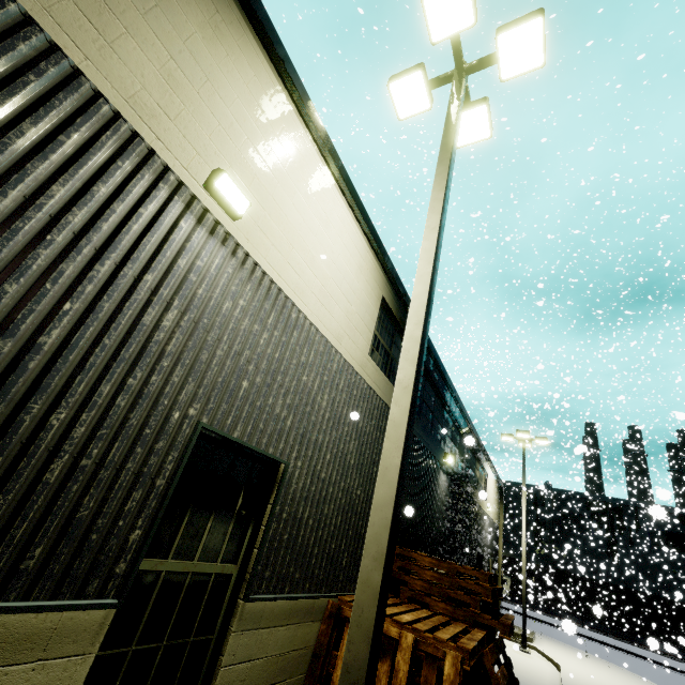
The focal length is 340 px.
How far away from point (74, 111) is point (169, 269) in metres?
1.29

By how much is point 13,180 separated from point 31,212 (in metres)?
0.21

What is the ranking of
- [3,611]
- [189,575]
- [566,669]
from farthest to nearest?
[566,669] > [189,575] > [3,611]

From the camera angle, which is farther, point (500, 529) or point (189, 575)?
point (500, 529)

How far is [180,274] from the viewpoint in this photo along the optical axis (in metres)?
3.31

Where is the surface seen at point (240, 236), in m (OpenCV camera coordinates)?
(-1.19, -1.24, 3.98)

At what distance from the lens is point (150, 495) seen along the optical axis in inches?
118

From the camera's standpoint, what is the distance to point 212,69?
3709mm

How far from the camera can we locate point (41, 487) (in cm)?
236

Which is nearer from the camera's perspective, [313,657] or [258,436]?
[258,436]

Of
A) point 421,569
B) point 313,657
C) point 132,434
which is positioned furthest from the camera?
point 421,569

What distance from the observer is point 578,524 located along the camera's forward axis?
49.7 m

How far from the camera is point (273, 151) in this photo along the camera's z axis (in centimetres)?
452

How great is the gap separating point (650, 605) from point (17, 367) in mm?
65702

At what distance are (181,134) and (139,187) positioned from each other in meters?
0.81

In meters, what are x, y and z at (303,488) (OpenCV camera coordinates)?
(-0.55, 2.07, 4.86)

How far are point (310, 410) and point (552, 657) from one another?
1933 cm

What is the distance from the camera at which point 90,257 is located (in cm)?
266

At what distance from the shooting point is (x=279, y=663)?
4336mm

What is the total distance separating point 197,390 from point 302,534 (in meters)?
2.76

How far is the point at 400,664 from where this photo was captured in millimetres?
4395

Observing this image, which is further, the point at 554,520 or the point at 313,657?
the point at 554,520

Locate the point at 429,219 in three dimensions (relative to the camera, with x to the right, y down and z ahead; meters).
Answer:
(1.03, -1.45, 4.05)
